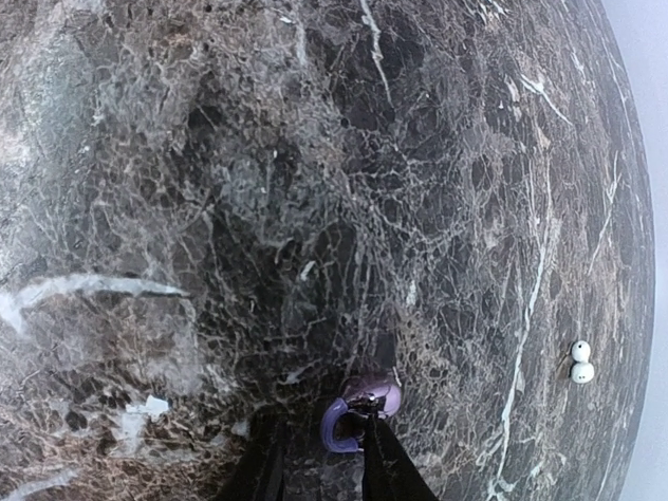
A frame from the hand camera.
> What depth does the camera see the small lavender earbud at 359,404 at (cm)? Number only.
10.3
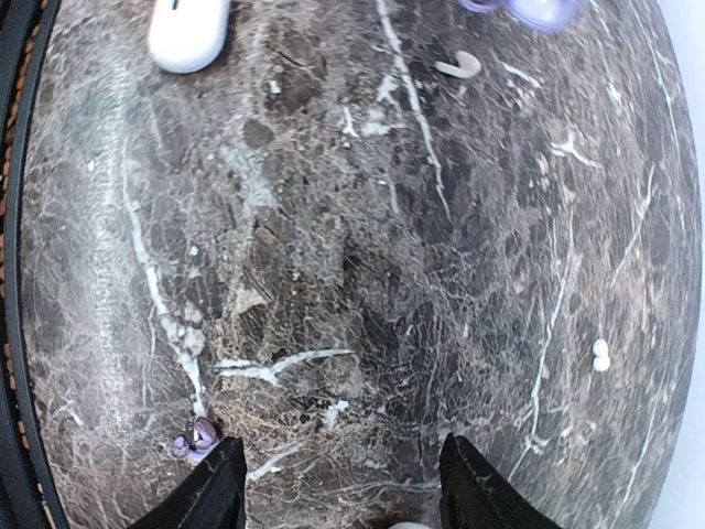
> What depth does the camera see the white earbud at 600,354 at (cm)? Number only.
26.2
